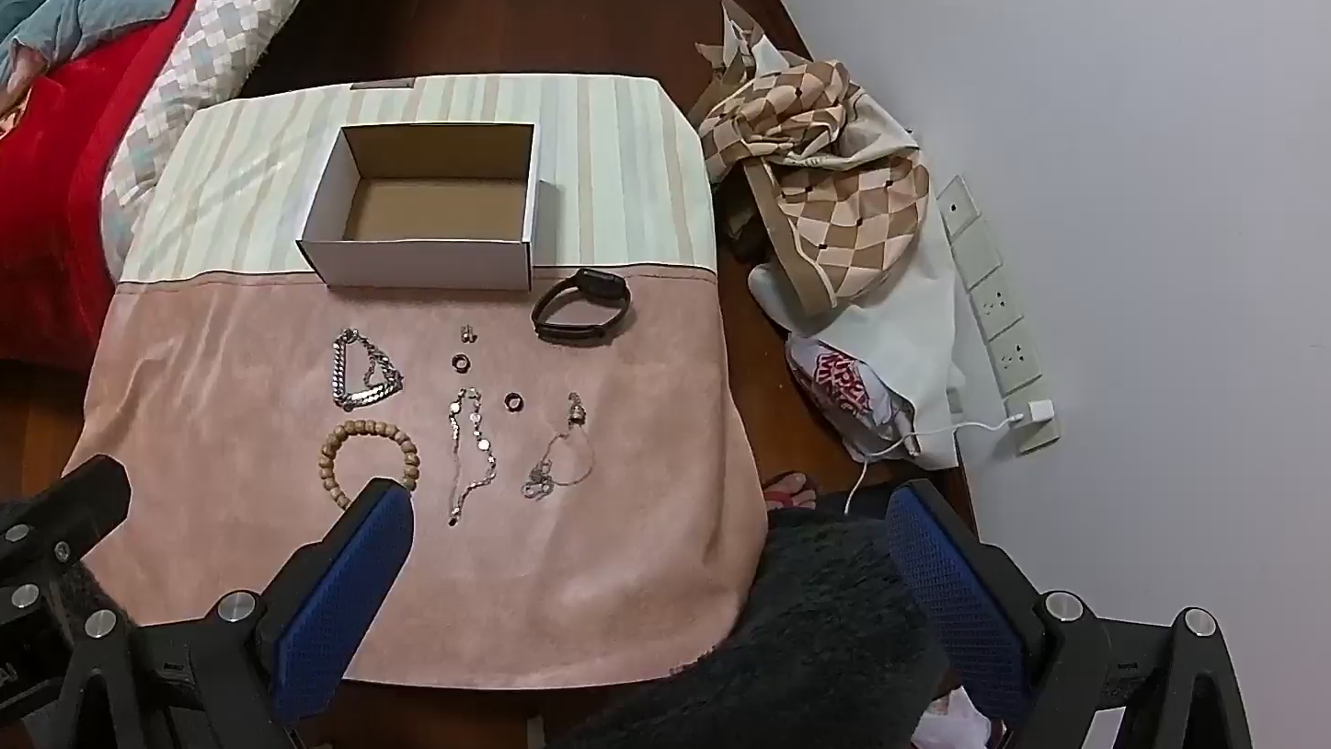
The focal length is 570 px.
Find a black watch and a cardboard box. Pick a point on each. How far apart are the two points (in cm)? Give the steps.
Black watch: at (604, 288), depth ~ 43.1 cm
Cardboard box: at (415, 204), depth ~ 45.7 cm
Offset across the image ~ 18.6 cm
Depth offset = 45.7 - 43.1 = 2.6 cm
Straight-line distance = sqrt(offset across the image**2 + depth offset**2) = sqrt(18.6**2 + 2.6**2) = 18.8 cm
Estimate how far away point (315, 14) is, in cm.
118.9
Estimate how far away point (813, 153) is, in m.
0.845
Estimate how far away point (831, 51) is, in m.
1.131
